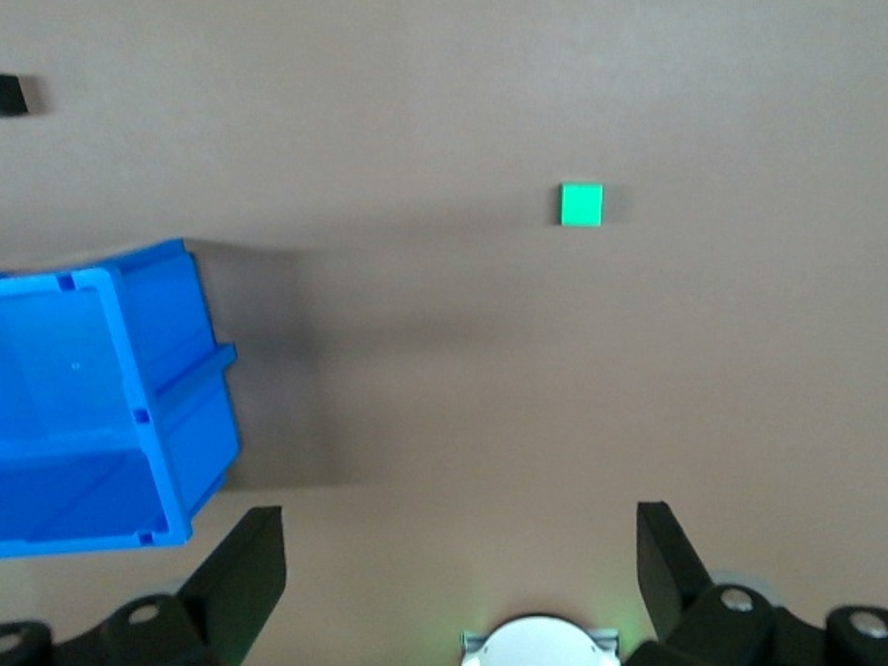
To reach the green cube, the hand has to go right.
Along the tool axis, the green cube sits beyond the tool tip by 39.2cm.
